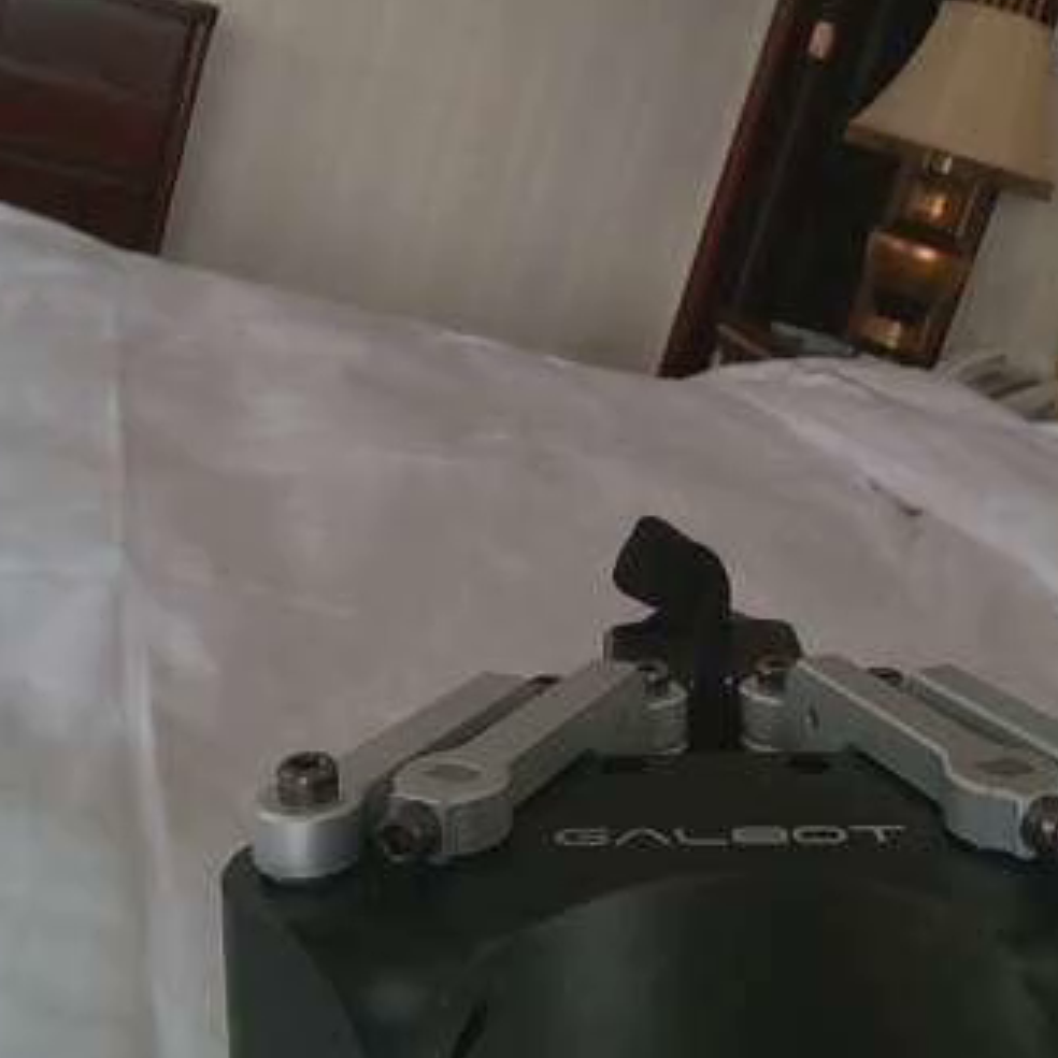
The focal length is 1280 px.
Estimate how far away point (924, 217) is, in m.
2.606
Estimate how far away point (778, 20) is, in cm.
370.4
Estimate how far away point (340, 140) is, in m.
3.372
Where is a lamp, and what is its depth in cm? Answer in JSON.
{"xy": [962, 111], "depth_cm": 244.1}
